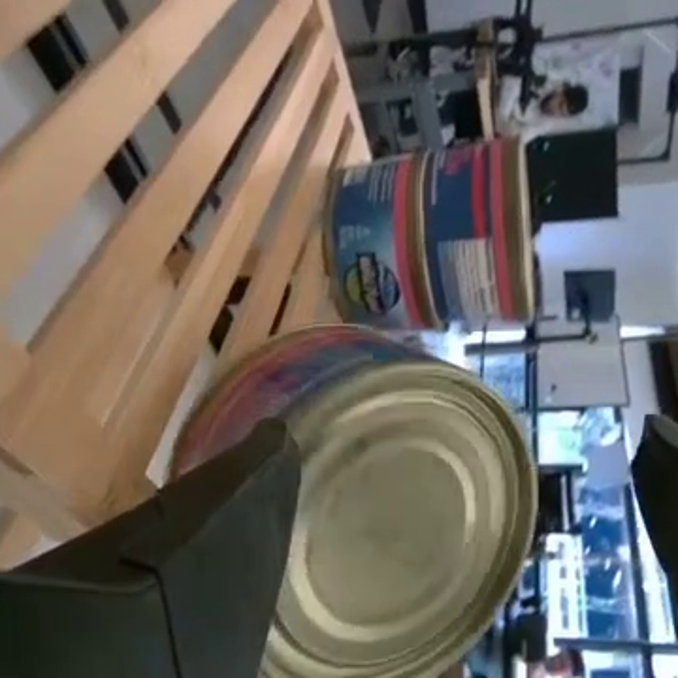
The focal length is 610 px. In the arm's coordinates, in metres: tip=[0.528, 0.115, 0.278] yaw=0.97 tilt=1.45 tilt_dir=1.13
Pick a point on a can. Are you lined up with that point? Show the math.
Can: pixel (430, 225)
Spot straight below the gripper: (58, 434)
Gap right in the image ≈ 0.147 m
Gap up in the image ≈ 0.040 m
Image right, in the arm's axes = (cos(yaw), sin(yaw)) = (cos(0.97), sin(0.97)) = (0.565, 0.825)
Image up, in the arm's axes = (-sin(yaw), cos(yaw)) = (-0.825, 0.565)
Move = gap right × image right + gap up × image up = 0.147 × (0.565, 0.825) + 0.040 × (-0.825, 0.565) = (0.050, 0.144) m
Target = tip + move = (0.528, 0.115) + (0.050, 0.144) = (0.578, 0.259) m
Distance to move = √(0.050² + 0.144²) = 0.152 m
Lined up (within 0.02 m)? 0.152 ≥ 0.02, so no
